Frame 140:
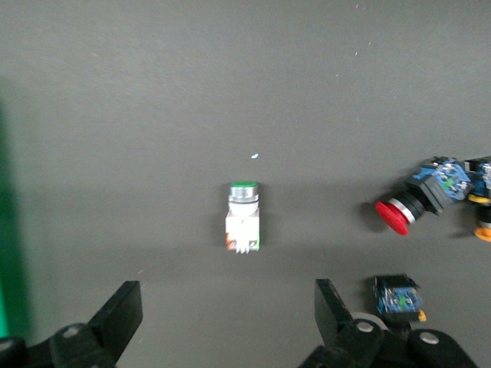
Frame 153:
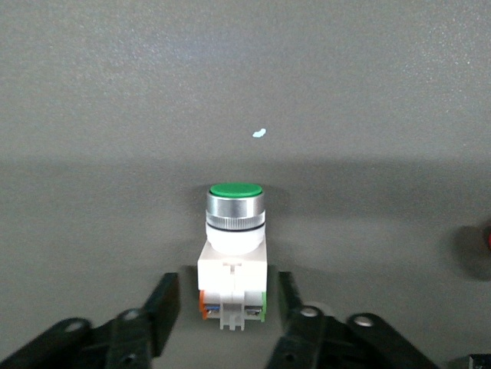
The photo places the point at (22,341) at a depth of 0.183 meters.
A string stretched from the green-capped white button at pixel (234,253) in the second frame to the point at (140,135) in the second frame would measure 0.077 meters.
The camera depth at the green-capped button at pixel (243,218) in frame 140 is 0.270 meters.
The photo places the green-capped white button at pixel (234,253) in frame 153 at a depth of 0.132 meters.
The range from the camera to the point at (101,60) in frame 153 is 0.143 meters.
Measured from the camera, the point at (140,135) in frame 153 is 0.151 meters away.
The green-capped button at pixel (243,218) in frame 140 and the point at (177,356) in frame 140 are 0.197 meters apart.
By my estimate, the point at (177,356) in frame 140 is 0.341 meters from the camera.
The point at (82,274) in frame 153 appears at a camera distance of 0.170 meters.
